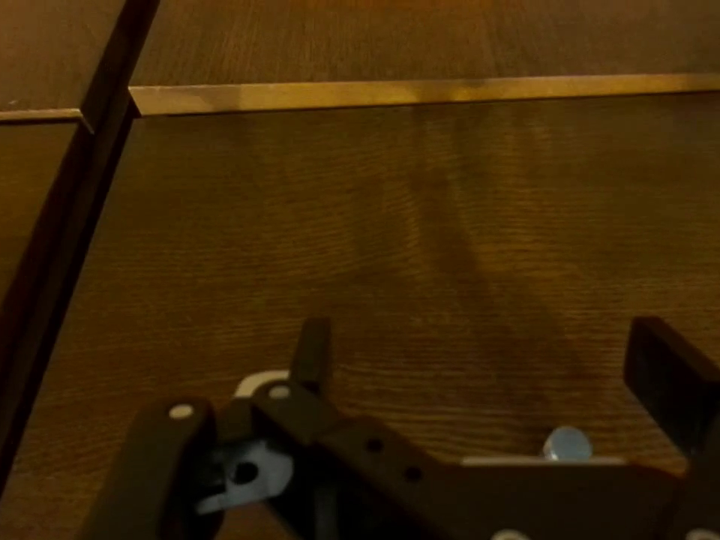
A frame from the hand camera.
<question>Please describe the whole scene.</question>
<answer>A dark gripper reaches in from the bottom of the view toward brown wooden furniture panels. A lighter strip of wood edges the panel at the top, and a dark gap runs down the left side. A small, round, silvery piece shows near the bottom, between the gripper's fingers.</answer>
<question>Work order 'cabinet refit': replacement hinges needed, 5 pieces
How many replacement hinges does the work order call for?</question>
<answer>The work order calls for 5 replacement hinges.</answer>
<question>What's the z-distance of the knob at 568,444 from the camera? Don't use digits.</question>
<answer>sixteen centimetres</answer>
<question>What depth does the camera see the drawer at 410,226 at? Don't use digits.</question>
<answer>twenty-two centimetres</answer>
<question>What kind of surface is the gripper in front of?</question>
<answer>It is in front of brown wooden panels with visible grain, like the front of a cabinet or a set of drawers.</answer>
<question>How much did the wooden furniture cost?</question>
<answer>Can't tell from the photo.</answer>
